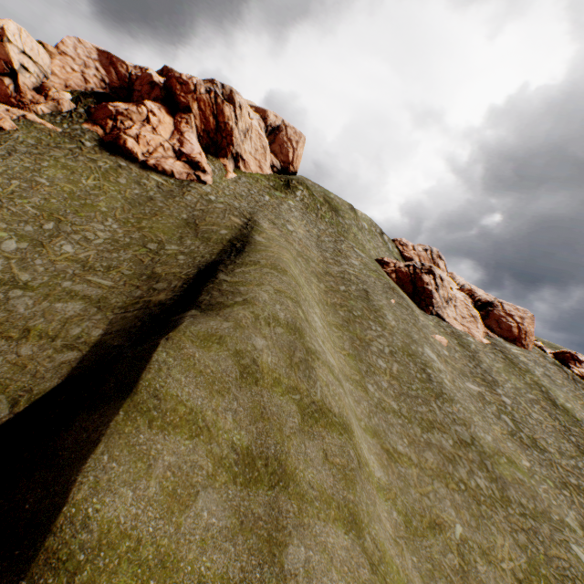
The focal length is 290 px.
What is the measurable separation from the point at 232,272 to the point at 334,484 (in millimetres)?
13462

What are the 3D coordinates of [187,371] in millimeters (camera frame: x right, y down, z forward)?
(-3863, 2952, 10797)

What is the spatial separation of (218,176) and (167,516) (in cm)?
4081

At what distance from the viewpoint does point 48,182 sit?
25.2 metres

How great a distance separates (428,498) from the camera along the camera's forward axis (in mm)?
15391

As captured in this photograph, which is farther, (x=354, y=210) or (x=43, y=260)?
(x=354, y=210)

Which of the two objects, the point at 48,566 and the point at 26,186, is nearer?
the point at 48,566

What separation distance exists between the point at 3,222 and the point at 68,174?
9.20 m

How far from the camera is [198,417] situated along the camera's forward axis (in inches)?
392

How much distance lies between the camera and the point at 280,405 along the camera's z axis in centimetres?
1222

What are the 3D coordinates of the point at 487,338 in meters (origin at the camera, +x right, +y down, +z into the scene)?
(27.00, 6.36, 40.28)

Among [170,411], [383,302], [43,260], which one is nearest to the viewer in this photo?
[170,411]

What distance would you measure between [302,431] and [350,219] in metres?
47.3

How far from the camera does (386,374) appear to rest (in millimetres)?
22703

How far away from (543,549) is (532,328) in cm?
3581

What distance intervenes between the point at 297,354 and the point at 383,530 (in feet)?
26.0

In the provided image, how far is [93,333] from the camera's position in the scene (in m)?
15.7

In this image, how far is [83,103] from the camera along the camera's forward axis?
37.0 m

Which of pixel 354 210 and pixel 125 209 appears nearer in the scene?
pixel 125 209

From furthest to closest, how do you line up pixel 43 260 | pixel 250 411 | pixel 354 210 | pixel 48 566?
1. pixel 354 210
2. pixel 43 260
3. pixel 250 411
4. pixel 48 566

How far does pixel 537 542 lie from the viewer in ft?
53.4

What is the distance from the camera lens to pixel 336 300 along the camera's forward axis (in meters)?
29.0

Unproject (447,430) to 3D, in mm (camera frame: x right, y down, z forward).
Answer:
(10931, 9713, 20516)
